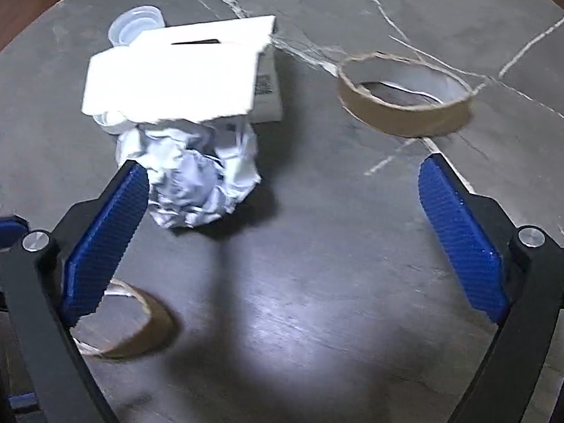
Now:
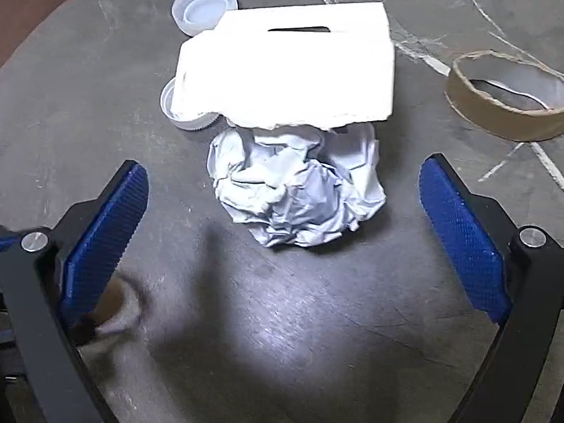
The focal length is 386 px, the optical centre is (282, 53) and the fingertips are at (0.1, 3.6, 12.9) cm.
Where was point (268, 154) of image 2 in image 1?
[156, 145]
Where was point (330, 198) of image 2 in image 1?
[209, 183]
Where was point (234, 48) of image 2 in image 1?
[138, 59]
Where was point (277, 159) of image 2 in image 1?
[160, 147]
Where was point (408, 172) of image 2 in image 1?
[303, 166]
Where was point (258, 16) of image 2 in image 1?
[167, 33]
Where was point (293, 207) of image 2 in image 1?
[173, 189]
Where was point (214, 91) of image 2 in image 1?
[112, 92]
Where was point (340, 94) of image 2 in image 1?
[211, 93]
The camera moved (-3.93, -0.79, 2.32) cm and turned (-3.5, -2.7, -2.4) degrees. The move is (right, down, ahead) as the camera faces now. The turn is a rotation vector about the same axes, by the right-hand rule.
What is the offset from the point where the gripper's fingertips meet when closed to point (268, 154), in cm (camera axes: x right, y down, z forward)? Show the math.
Match in image 1: (156, 145)
Lens distortion: too large to triangulate
Depth by eye ≈ 12.4 cm
Right of the camera ≈ -0.5 cm
Down from the camera ≈ 3.4 cm
Offset = (right, down, depth) − fingertips = (-0.5, 3.4, 12.4) − (0.1, 3.6, 12.9) = (-0.6, -0.2, -0.5) cm
Between the fingers? yes
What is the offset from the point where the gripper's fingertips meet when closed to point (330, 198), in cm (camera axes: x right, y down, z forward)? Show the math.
Match in image 1: (209, 183)
Lens distortion: too large to triangulate
Depth by eye ≈ 11.8 cm
Right of the camera ≈ 1.6 cm
Down from the camera ≈ 4.7 cm
Offset = (right, down, depth) − fingertips = (1.6, 4.7, 11.8) − (0.1, 3.6, 12.9) = (1.5, 1.1, -1.1) cm
Between the fingers? yes
